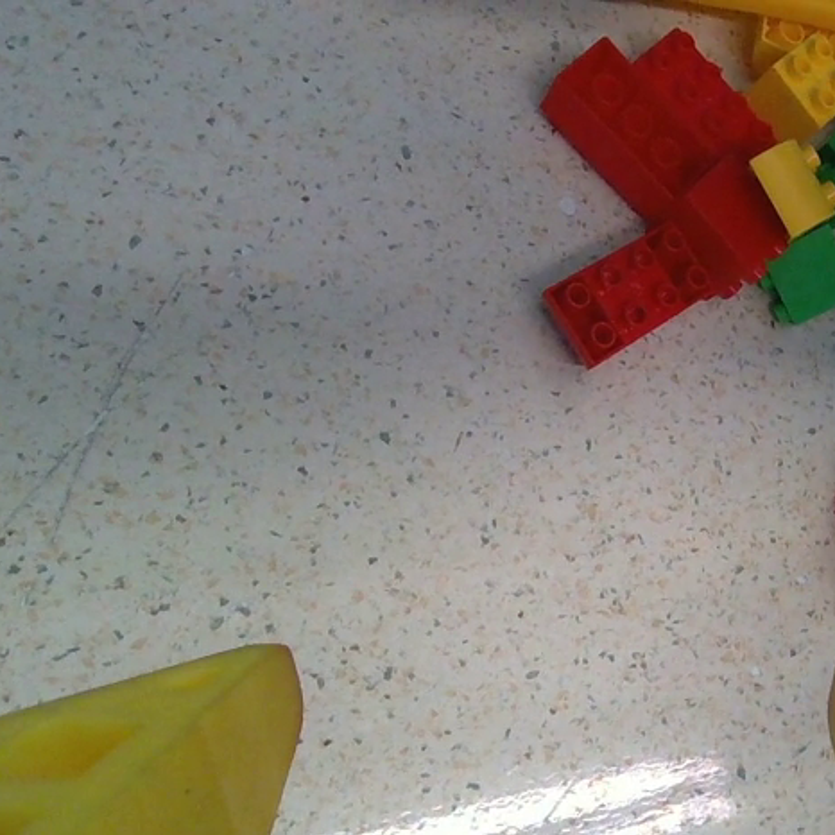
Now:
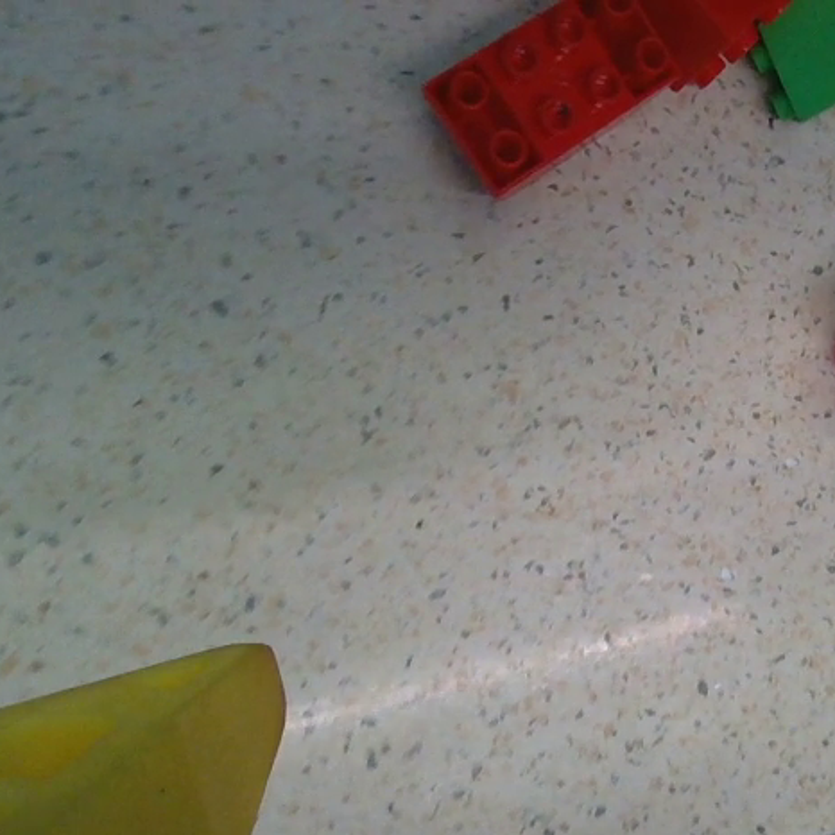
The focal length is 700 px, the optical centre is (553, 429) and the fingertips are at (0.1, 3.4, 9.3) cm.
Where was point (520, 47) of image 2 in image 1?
[610, 269]
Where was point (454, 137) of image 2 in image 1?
[564, 325]
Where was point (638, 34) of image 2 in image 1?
[687, 263]
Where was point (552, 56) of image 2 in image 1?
[631, 275]
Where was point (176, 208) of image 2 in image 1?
[361, 364]
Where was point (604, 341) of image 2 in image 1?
[659, 477]
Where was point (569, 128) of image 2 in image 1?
[643, 322]
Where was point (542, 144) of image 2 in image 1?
[624, 332]
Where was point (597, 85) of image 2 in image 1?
[661, 295]
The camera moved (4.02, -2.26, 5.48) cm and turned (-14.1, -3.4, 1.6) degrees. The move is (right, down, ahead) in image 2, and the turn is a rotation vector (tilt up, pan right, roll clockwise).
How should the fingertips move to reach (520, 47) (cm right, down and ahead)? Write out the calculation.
Match in image 1: (610, 269)
Lens distortion: small
Corrected for the turn = (610, 269) rotated by (14.1, 3.4, -1.6) degrees = (652, 68)
Disparity in x = 652 - 520 = 132 px
Pixels from centre = 652 - 553 = 99 px
Depth = (focal length * move right - pixels from centre * move ahead) / disparity = (700 * 4.02 - 99 * 5.48) / 132 = (2814 - 542.52) / 132 = 2271.48 / 132 = 17.2 cm
Right of the camera = (x - centre x) * depth / focal length = (520 - 553) * 17.2 / 700 = -0.8 cm
Down from the camera = (y - centre y) * depth / focal length = (47 - 429) * 17.2 / 700 = -9.4 cm
From the fingertips = (right, down, depth) - fingertips = (-0.8, -9.4, 17.2) - (0.1, 3.4, 9.3) = (-0.9, -12.8, 7.9) cm
Between the fingers? no
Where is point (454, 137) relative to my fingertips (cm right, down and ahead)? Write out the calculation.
Match in image 1: (564, 325)
Lens distortion: small
Corrected for the turn = (564, 325) rotated by (14.1, 3.4, -1.6) degrees = (602, 137)
Disparity in x = 602 - 454 = 148 px
Pixels from centre = 602 - 553 = 49 px
Depth = (focal length * move right - pixels from centre * move ahead) / disparity = (700 * 4.02 - 49 * 5.48) / 148 = (2814 - 268.52) / 148 = 2545.48 / 148 = 17.2 cm
Right of the camera = (x - centre x) * depth / focal length = (454 - 553) * 17.2 / 700 = -2.4 cm
Down from the camera = (y - centre y) * depth / focal length = (137 - 429) * 17.2 / 700 = -7.2 cm
From the fingertips = (right, down, depth) - fingertips = (-2.4, -7.2, 17.2) - (0.1, 3.4, 9.3) = (-2.5, -10.6, 7.9) cm
Between the fingers? no
